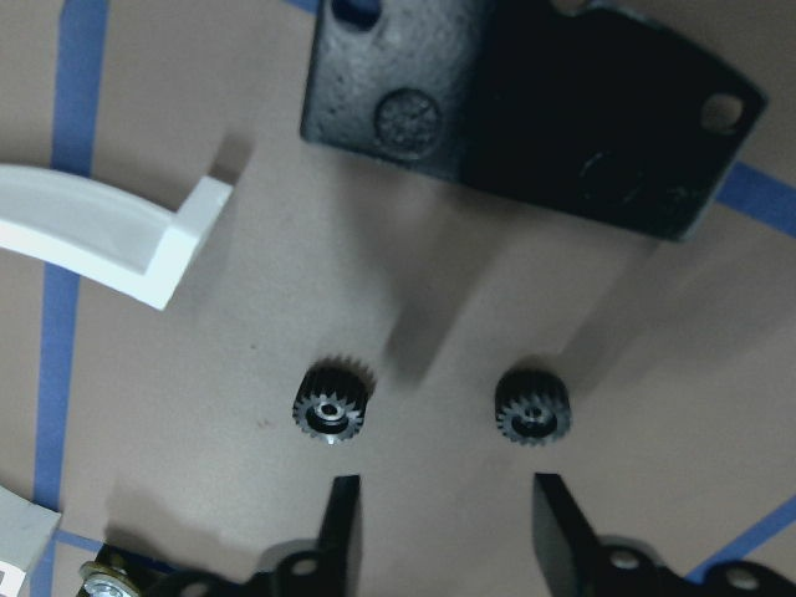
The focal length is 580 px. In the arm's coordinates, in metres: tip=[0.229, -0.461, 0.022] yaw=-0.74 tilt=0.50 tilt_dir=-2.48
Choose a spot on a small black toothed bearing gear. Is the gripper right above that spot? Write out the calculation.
Small black toothed bearing gear: at (531, 398)
Going straight down, the gripper lands at: (448, 424)
Error right in the picture ≈ 0.022 m
Error up in the picture ≈ 0.023 m
Picture right, in the arm's axes = (cos(yaw), sin(yaw)) = (cos(-0.74), sin(-0.74)) = (0.738, -0.674)
Picture up, in the arm's axes = (-sin(yaw), cos(yaw)) = (0.674, 0.738)
Move = error right × picture right + error up × picture up = 0.022 × (0.738, -0.674) + 0.023 × (0.674, 0.738) = (0.032, 0.002) m
New position = tip + move = (0.229, -0.461) + (0.032, 0.002) = (0.261, -0.459) m
Length of the move = √(0.032² + 0.002²) = 0.032 m
Lined up (within 0.02 m)? 0.032 ≥ 0.02, so no
